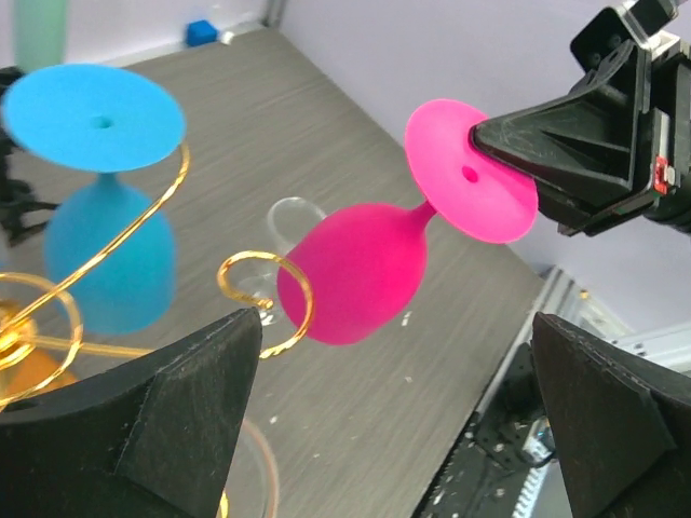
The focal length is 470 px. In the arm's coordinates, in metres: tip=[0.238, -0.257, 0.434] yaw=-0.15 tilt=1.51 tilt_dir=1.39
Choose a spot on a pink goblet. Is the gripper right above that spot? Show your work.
Pink goblet: pixel (360, 256)
Spot straight below the gripper: (220, 508)
Error right in the image ≈ 0.016 m
Error up in the image ≈ 0.086 m
Image right, in the arm's axes = (cos(yaw), sin(yaw)) = (cos(-0.15), sin(-0.15)) = (0.989, -0.149)
Image up, in the arm's axes = (-sin(yaw), cos(yaw)) = (0.149, 0.989)
Move = error right · image right + error up · image up = 0.016 · (0.989, -0.149) + 0.086 · (0.149, 0.989) = (0.029, 0.083) m
Goal = tip + move = (0.238, -0.257) + (0.029, 0.083) = (0.267, -0.174) m
Length of the move = √(0.029² + 0.083²) = 0.088 m
Lined up (within 0.02 m)? 0.088 ≥ 0.02, so no
